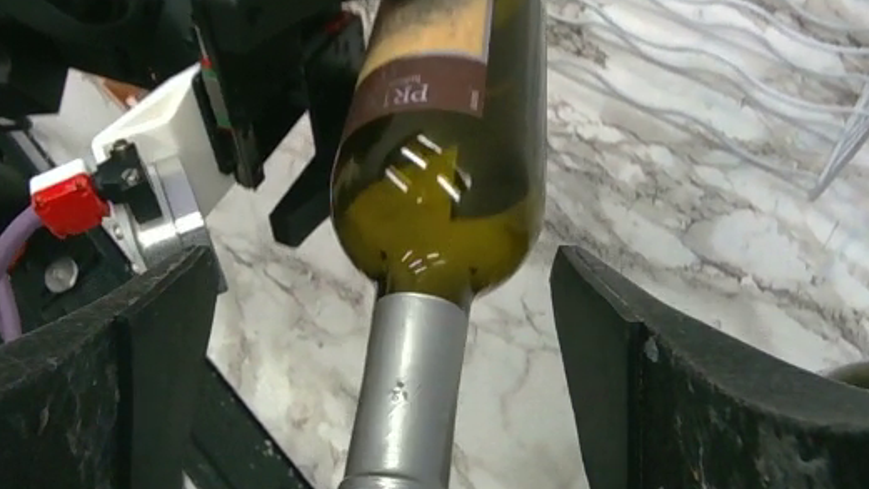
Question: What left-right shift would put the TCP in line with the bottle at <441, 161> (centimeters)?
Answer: My estimate is 1.4 cm to the right.

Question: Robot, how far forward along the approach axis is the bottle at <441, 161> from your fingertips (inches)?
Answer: That'd be 2.5 in.

